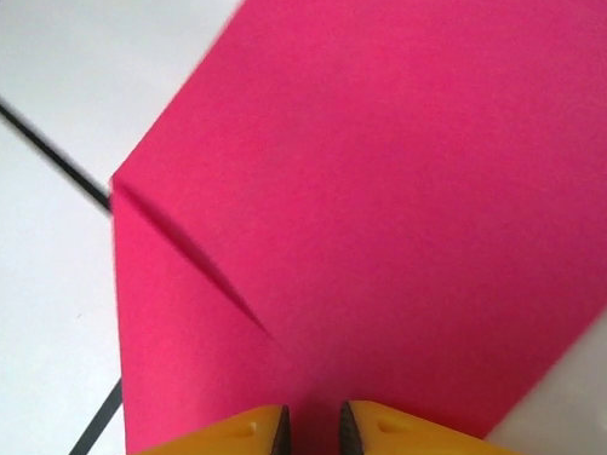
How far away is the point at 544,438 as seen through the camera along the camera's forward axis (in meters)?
0.081

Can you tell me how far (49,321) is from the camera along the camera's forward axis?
0.391 ft

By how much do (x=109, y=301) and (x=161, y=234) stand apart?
2.2 centimetres

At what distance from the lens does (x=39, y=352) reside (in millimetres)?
119

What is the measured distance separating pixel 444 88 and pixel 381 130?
0.046ft

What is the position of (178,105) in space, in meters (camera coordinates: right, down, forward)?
(-0.029, -0.028, 0.112)

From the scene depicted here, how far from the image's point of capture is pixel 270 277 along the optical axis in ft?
0.327

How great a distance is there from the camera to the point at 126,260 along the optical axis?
11.3 cm

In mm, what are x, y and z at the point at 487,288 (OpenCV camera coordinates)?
(33, 11, 86)

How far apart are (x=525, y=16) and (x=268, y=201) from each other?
60 millimetres

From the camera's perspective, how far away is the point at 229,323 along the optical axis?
4.00 inches

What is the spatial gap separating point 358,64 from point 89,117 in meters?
0.069

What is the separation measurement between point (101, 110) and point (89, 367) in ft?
0.207

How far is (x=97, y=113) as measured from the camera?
0.395ft

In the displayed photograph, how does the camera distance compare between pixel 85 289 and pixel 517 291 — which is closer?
pixel 517 291

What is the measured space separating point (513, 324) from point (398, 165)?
3.6 centimetres

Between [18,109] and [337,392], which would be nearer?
[337,392]

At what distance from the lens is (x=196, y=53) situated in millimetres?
112

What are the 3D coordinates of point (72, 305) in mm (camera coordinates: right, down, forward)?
(-57, 19, 117)

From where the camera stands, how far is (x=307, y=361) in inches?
3.75

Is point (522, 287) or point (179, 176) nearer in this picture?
point (522, 287)
